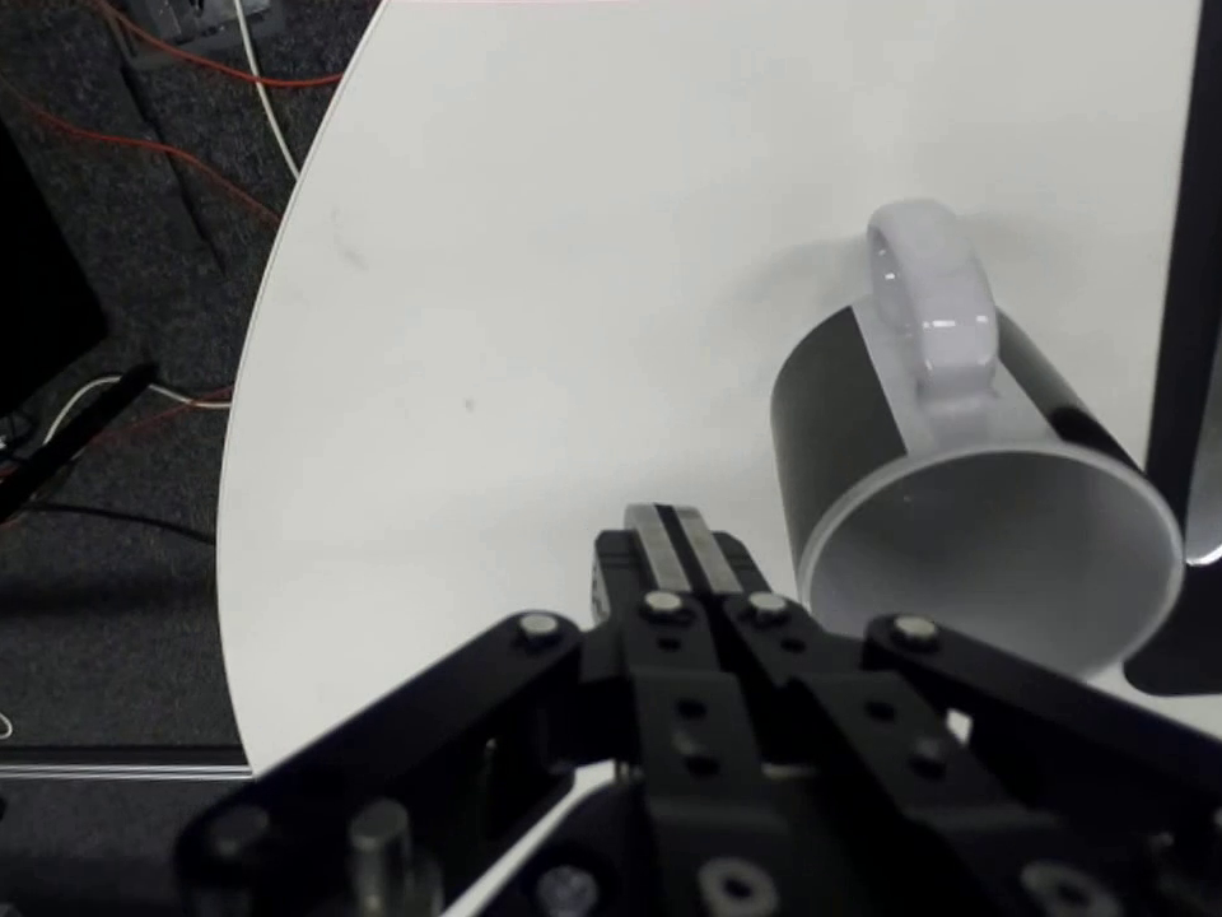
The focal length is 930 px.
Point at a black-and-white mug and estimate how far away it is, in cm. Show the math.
Location: (1024, 552)
Endpoints: (798, 583), (1067, 385)
Apparent span = √((1067 − 798)² + (583 − 385)²) = 334 px
Physical span ≈ 8.3 cm
Depth = focal length × physical span / apparent span = 930 × 8.3 / 334 = 23.1 cm
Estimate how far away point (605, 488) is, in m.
0.363
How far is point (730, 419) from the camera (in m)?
0.335
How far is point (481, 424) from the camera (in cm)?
35.7
